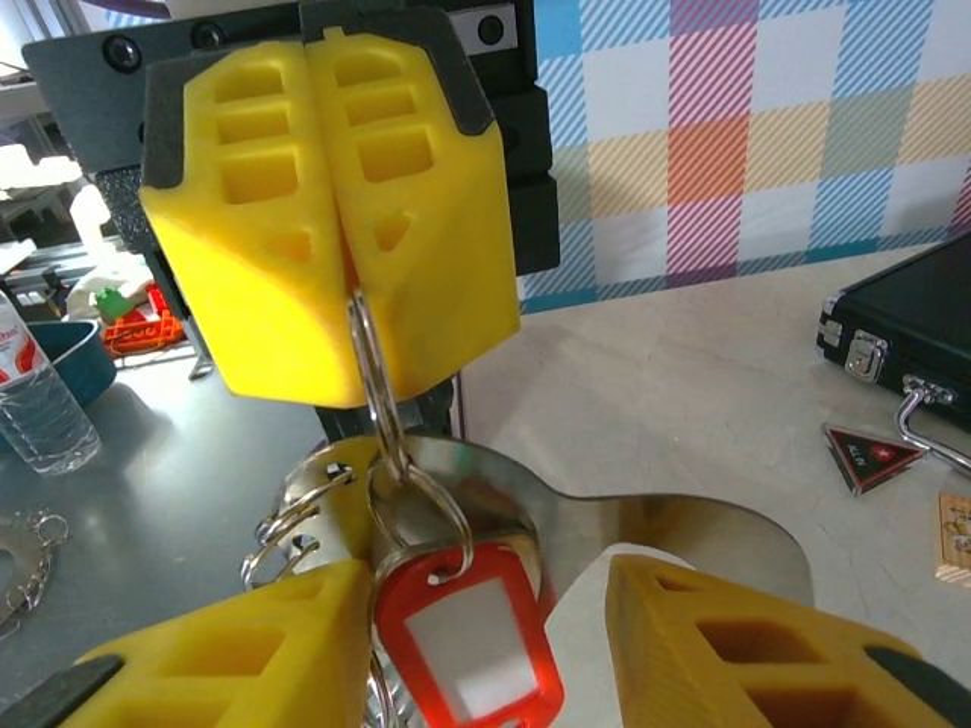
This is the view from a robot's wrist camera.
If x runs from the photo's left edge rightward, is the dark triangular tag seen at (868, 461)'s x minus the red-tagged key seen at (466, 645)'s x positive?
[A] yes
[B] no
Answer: [A]
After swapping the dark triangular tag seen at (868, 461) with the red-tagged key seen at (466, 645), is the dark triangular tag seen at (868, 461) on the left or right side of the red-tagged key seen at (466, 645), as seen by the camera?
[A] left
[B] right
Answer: [A]
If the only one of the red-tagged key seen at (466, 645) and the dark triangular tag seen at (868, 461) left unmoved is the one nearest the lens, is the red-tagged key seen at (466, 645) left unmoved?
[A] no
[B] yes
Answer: [B]
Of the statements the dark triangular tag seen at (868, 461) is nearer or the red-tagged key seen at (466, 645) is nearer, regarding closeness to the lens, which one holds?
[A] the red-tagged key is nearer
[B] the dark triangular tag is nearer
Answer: [A]
